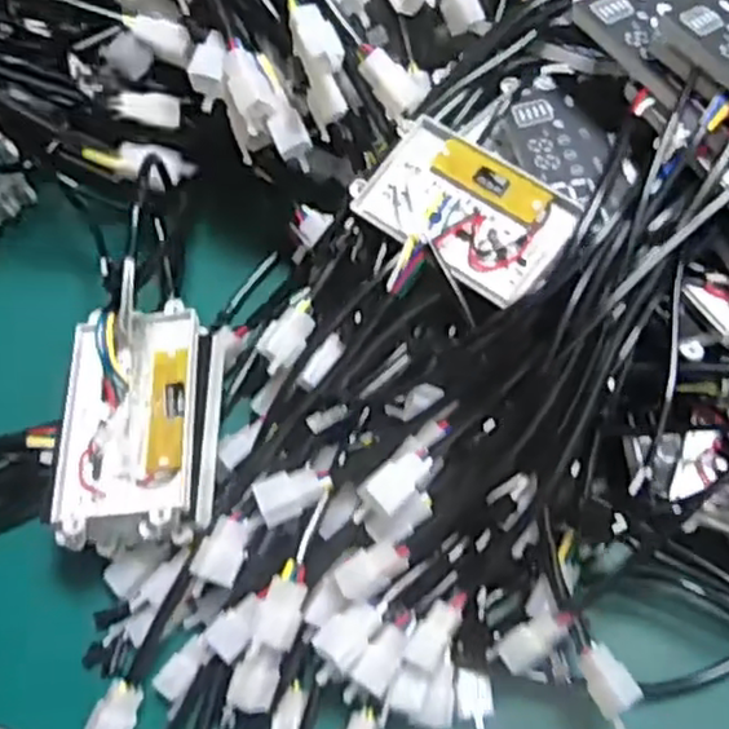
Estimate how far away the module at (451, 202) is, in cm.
40.3
